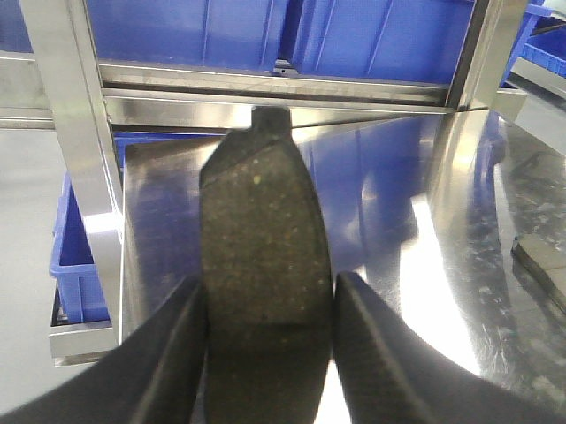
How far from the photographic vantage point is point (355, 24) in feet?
2.33

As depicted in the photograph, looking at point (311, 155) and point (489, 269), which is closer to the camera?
point (489, 269)

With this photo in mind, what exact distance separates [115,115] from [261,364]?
0.54 meters

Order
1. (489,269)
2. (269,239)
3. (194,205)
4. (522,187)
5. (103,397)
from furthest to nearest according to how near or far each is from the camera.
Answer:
1. (522,187)
2. (194,205)
3. (489,269)
4. (269,239)
5. (103,397)

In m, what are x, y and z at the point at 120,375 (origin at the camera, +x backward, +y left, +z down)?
(-0.070, 0.024, 0.029)

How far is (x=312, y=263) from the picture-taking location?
0.353 feet

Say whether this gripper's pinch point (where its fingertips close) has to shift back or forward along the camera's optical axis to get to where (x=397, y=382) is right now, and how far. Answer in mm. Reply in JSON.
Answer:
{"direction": "back", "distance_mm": 50}

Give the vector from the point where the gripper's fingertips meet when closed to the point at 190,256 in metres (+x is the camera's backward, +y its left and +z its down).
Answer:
(-0.317, 0.082, 0.034)

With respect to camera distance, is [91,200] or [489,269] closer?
[489,269]

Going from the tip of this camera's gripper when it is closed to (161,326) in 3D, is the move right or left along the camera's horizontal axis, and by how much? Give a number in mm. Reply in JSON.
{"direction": "left", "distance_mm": 22}

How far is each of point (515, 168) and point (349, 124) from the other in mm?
243

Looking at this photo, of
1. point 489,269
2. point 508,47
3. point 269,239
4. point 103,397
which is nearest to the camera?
point 103,397

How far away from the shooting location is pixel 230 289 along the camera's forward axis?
4.30 inches

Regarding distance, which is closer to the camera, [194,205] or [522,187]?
[194,205]

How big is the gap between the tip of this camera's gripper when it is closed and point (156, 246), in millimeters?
351

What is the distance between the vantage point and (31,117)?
598 millimetres

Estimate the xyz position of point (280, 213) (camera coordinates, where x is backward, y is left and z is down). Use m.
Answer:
(-0.106, -0.002, 0.005)

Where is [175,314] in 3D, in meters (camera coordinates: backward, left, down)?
(-0.092, 0.020, 0.026)

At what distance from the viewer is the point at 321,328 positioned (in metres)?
0.11

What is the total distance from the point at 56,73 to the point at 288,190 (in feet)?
1.70

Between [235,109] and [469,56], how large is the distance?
39.0 centimetres

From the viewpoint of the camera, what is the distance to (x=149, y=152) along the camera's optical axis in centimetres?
60.0

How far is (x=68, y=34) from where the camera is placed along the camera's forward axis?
50.7 centimetres

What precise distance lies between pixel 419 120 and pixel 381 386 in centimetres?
69.4

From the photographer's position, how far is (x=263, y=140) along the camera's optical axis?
0.10 meters

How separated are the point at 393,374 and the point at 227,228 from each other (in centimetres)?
5.2

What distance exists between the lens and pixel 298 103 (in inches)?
26.56
